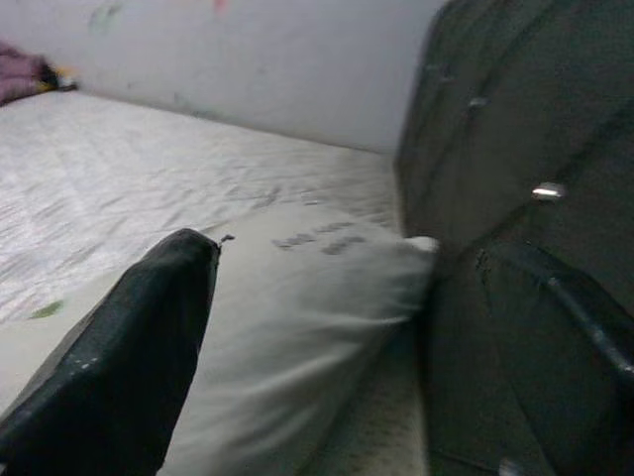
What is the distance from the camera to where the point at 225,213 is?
92.0 cm

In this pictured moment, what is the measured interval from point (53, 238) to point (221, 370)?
21.92 inches

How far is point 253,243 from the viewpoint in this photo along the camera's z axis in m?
0.52

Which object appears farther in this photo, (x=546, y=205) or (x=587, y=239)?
(x=546, y=205)

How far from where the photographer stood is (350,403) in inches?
20.39

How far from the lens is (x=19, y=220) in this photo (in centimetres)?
76.5

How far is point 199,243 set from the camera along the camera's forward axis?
0.09 meters

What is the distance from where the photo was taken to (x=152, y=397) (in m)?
0.07

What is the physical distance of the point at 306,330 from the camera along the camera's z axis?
426mm

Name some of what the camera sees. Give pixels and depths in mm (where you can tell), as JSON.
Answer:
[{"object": "pillow", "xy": [297, 288], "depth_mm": 462}, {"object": "headboard", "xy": [515, 149]}]

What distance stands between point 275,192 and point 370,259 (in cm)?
55.1

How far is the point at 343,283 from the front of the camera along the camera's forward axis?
0.50 meters

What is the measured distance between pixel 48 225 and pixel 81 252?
0.394 feet

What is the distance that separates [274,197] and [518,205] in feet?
2.35

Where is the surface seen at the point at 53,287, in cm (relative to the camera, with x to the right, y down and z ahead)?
(-41.0, 8.2, 63.0)

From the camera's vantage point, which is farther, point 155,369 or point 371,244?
point 371,244

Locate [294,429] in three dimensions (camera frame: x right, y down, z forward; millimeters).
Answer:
(-21, 178, 369)

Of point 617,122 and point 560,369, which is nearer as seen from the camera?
point 560,369
